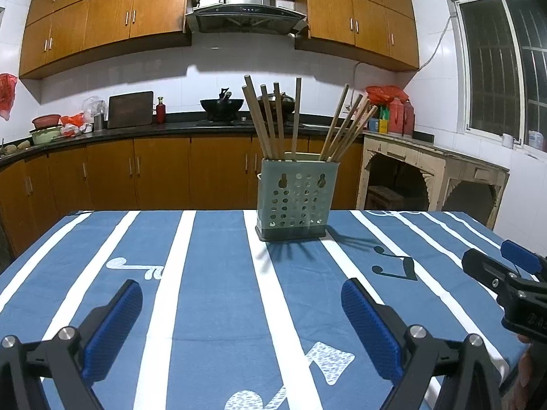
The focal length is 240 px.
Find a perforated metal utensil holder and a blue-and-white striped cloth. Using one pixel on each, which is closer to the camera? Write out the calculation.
Perforated metal utensil holder: pixel (294, 197), depth ≈ 39.5 cm
Blue-and-white striped cloth: pixel (242, 358), depth ≈ 20.4 cm
Depths: 20.4 < 39.5
Answer: blue-and-white striped cloth
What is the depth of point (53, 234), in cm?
39.7
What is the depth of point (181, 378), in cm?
17.8
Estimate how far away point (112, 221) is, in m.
0.47
